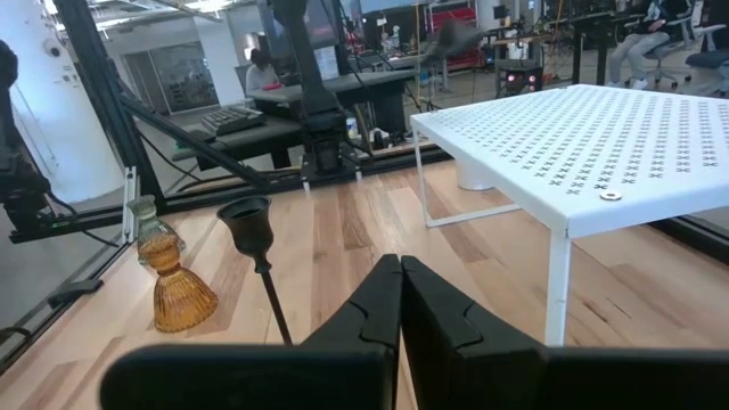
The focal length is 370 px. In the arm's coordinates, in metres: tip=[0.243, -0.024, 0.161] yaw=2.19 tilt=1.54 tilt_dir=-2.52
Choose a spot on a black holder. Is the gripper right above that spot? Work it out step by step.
Black holder: pixel (244, 214)
Spot straight below the gripper: below the picture
Gap right in the picture ≈ -0.083 m
Gap up in the picture ≈ 0.099 m
Picture right, in the arm's axes = (cos(yaw), sin(yaw)) = (cos(2.19), sin(2.19)) = (-0.580, 0.814)
Picture up, in the arm's axes = (-sin(yaw), cos(yaw)) = (-0.814, -0.580)
Move = gap right × picture right + gap up × picture up = -0.083 × (-0.580, 0.814) + 0.099 × (-0.814, -0.580) = (-0.032, -0.125) m
Target = tip + move = (0.243, -0.024) + (-0.032, -0.125) = (0.211, -0.149) m
Distance to move = √((-0.032)² + (-0.125)²) = 0.129 m
Lined up (within 0.02 m)? 0.129 ≥ 0.02, so no
